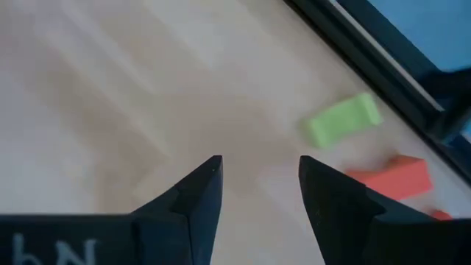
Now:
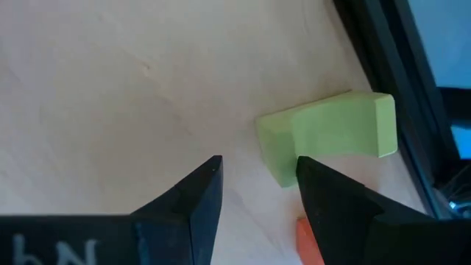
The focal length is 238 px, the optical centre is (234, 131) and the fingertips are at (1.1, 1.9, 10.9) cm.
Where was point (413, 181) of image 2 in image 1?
[418, 134]
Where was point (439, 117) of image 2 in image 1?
[411, 89]
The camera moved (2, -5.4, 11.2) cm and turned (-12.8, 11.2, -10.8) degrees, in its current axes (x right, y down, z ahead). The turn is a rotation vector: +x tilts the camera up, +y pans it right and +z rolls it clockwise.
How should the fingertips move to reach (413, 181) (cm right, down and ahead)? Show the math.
In image 1: (418, 134)
Lens distortion: small
Without the rotation = (418, 134) rotated by (12.8, -11.2, 10.8) degrees = (355, 110)
Parallax in y = 110 - 181 = -71 px
Pixels from centre = 110 - 131 = -21 px
Depth = (focal length * move down - pixels from centre * move ahead) / parallax = (238 * (-5.4) - (-21) * 11.2) / (-71) = (-1285.2 - (-235.2)) / (-71) = -1050 / (-71) = 14.8 cm
Right of the camera ~ 11.3 cm
Down from the camera ~ 3.2 cm
From the fingertips = (right, down, depth) - fingertips = (11.3, 3.2, 14.8) - (1.1, 1.9, 10.9) = (10.2, 1.3, 3.9) cm
Would closing now pinch that exact spot? no
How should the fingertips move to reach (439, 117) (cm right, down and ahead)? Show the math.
In image 1: (411, 89)
Lens distortion: small
Without the rotation = (411, 89) rotated by (12.8, -11.2, 10.8) degrees = (362, 68)
Parallax in x = 362 - 439 = -77 px
Pixels from centre = 362 - 234 = 128 px
Depth = (focal length * move right - pixels from centre * move ahead) / parallax = (238 * 2 - 128 * 11.2) / (-77) = (476 - 1433.6) / (-77) = -957.6 / (-77) = 12.4 cm
Right of the camera ~ 10.9 cm
Down from the camera ~ -0.7 cm
From the fingertips = (right, down, depth) - fingertips = (10.9, -0.7, 12.4) - (1.1, 1.9, 10.9) = (9.8, -2.6, 1.5) cm
Would closing now pinch that exact spot? no
